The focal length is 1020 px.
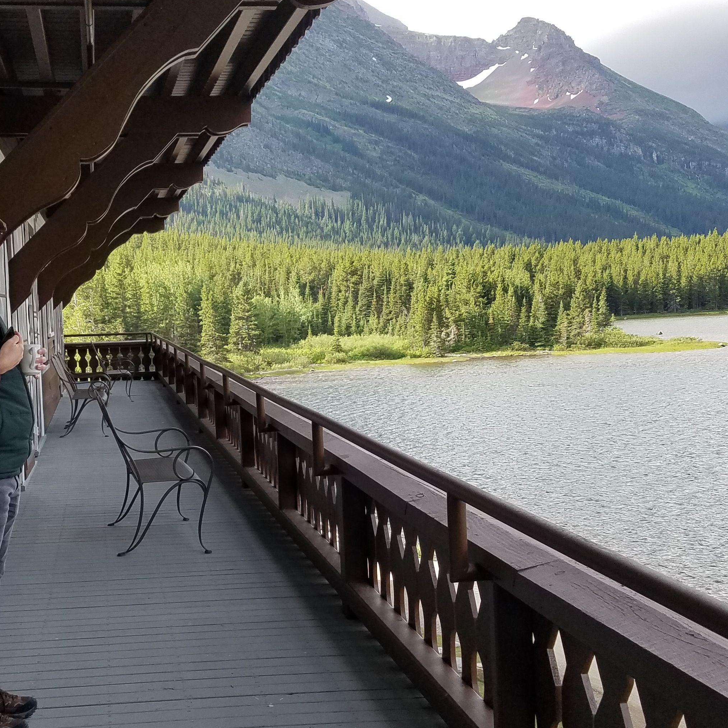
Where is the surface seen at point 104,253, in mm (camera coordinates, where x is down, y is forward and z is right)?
(-1613, 14655, -3770)

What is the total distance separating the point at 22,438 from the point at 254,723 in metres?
1.13

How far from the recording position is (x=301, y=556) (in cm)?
530

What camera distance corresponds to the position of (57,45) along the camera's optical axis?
6095 millimetres

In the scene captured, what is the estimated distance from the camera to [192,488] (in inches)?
285

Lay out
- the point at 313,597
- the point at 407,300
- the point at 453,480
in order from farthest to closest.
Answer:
1. the point at 407,300
2. the point at 313,597
3. the point at 453,480

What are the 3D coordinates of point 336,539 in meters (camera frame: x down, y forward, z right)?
(0.86, 4.98, -0.14)

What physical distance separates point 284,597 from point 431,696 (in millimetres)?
1433

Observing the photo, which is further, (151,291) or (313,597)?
(151,291)

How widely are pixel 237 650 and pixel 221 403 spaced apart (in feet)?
18.5

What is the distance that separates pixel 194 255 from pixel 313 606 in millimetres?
60900

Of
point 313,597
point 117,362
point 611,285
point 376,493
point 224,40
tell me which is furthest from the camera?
point 611,285

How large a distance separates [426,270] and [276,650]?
40638 millimetres

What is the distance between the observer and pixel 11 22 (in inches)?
220

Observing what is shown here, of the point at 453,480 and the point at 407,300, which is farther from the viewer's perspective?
the point at 407,300

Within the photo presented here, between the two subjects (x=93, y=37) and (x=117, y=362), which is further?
(x=117, y=362)

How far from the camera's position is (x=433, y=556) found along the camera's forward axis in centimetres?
364

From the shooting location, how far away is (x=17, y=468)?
2788 millimetres

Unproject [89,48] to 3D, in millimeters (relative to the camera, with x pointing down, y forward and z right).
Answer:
(-1297, 4162, -1127)

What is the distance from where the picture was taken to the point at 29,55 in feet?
20.7

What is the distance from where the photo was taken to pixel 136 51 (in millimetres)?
3700

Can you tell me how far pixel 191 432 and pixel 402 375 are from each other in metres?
15.7

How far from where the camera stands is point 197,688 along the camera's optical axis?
338cm
